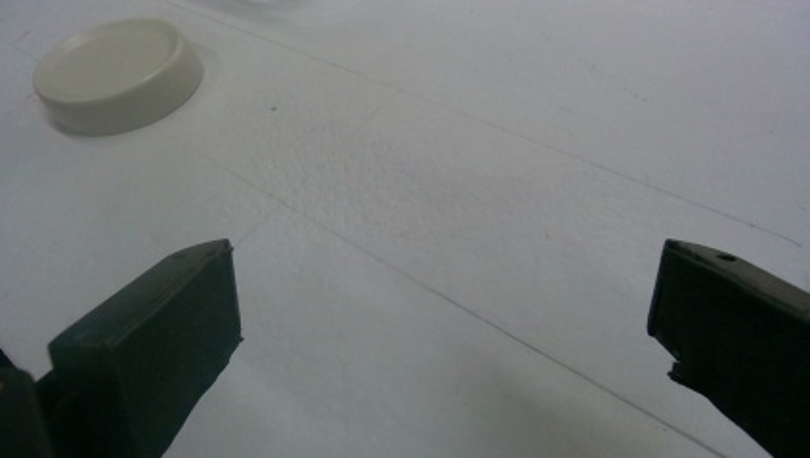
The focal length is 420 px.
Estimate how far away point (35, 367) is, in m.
0.149
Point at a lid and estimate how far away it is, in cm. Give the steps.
Pixel: (119, 75)
Endpoints: (50, 110), (187, 42)
Apparent size = √((187 − 50)² + (110 − 42)²) = 153 px
Actual size ≈ 7.7 cm
Depth = focal length × actual size ÷ apparent size = 420 × 7.7 ÷ 153 = 21.1 cm
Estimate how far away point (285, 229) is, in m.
0.179
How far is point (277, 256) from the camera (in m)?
0.172
